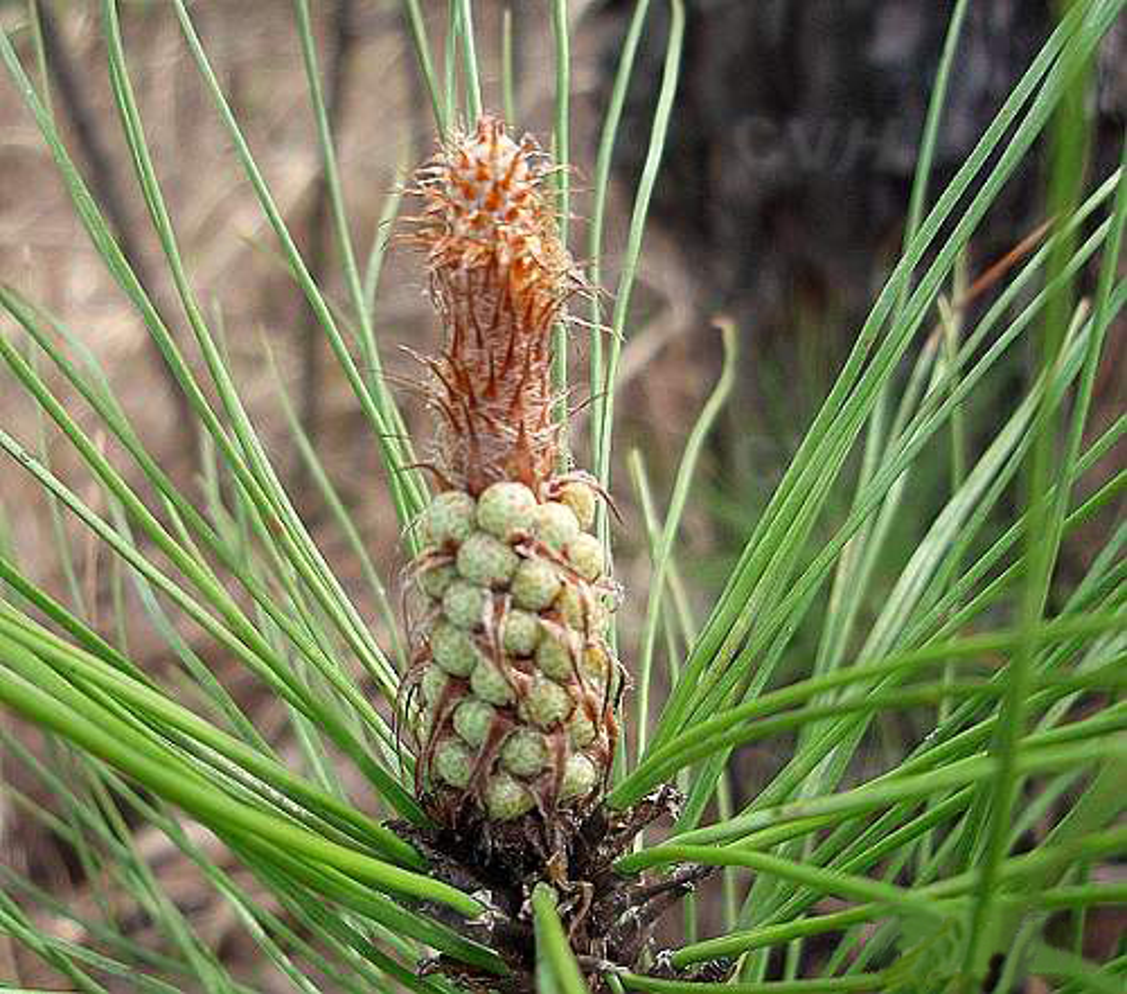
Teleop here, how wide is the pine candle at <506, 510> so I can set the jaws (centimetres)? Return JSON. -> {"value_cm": 1.4}
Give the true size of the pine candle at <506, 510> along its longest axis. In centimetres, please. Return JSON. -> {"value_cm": 5.6}
